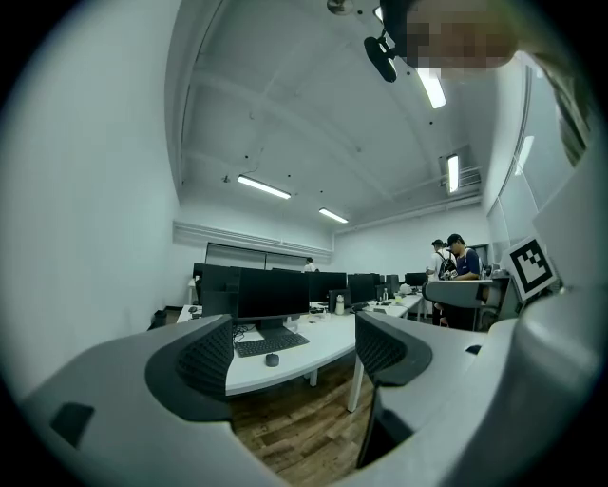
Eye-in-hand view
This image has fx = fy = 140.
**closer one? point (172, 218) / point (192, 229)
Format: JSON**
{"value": "point (172, 218)"}

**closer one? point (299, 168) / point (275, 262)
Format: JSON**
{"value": "point (299, 168)"}

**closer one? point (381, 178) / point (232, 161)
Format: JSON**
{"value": "point (232, 161)"}

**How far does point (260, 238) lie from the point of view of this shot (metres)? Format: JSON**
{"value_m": 3.78}

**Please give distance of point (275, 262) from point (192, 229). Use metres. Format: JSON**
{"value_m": 2.62}

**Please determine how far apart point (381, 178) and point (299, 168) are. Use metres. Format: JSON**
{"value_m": 2.03}

